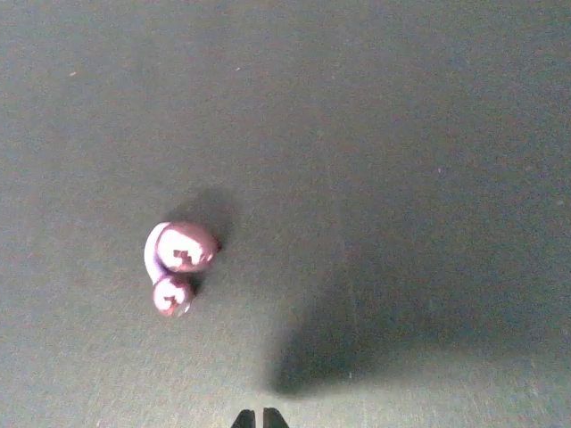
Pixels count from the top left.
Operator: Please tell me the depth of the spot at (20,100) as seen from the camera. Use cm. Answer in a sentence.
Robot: Measured from the camera, the spot at (20,100) is 14.4 centimetres away.
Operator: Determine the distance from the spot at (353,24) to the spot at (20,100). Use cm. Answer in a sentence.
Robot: The distance from the spot at (353,24) to the spot at (20,100) is 12.9 centimetres.
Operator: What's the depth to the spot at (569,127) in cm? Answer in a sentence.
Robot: Looking through the camera, the spot at (569,127) is about 10.4 centimetres away.
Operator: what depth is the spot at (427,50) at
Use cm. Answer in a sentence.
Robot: Looking through the camera, the spot at (427,50) is about 11.2 centimetres away.
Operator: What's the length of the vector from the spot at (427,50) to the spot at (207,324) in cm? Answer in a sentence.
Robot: From the spot at (427,50) to the spot at (207,324) it is 10.5 centimetres.
